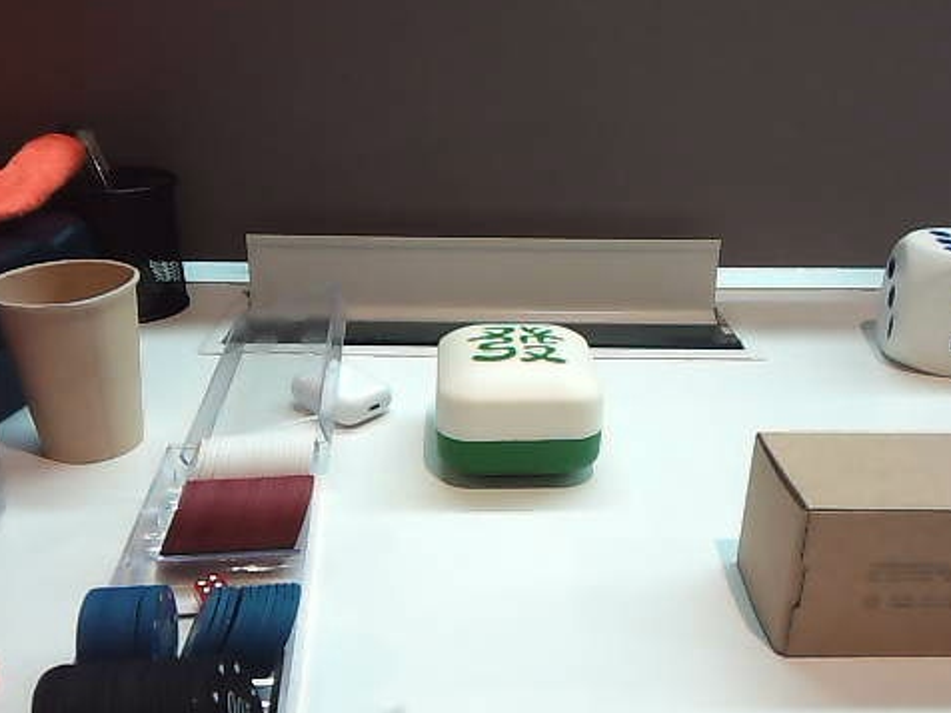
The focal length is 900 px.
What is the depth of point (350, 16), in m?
0.66
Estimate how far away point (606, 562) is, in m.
0.41
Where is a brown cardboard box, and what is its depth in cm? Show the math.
Pixel: (890, 544)
Opposite edges: (923, 434), (923, 654)
Apparent size = 654 - 434 = 220 px
True size ≈ 8.9 cm
Distance = focal length * true size / apparent size = 900 * 8.9 / 220 = 36.4 cm
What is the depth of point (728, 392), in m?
0.58
